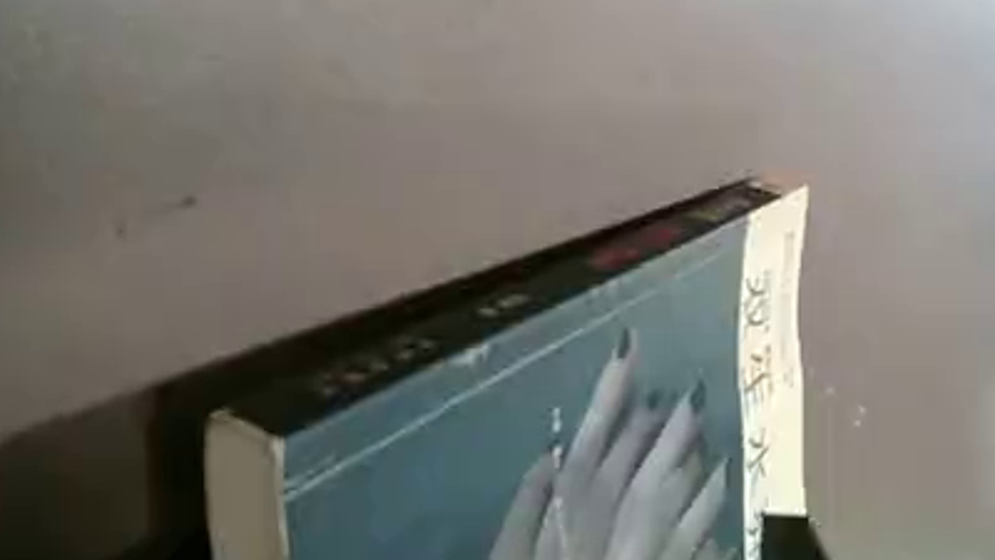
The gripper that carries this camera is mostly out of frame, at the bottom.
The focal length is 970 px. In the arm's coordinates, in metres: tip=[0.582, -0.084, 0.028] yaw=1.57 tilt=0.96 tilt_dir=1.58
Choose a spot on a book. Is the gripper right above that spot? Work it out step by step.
Book: at (486, 521)
Going straight down, the gripper lands at: (496, 530)
Offset right in the picture ~ -0.003 m
Offset up in the picture ~ 0.002 m
Picture right, in the arm's axes = (cos(yaw), sin(yaw)) = (cos(1.57), sin(1.57)) = (0.001, 1.000)
Picture up, in the arm's axes = (-sin(yaw), cos(yaw)) = (-1.000, 0.001)
Move = offset right * picture right + offset up * picture up = -0.003 * (0.001, 1.000) + 0.002 * (-1.000, 0.001) = (-0.002, -0.003) m
Target = tip + move = (0.582, -0.084) + (-0.002, -0.003) = (0.580, -0.087) m
Length of the move = sqrt((-0.002)**2 + (-0.003)**2) = 0.004 m
Lined up (within 0.02 m)? 0.004 < 0.02, so yes
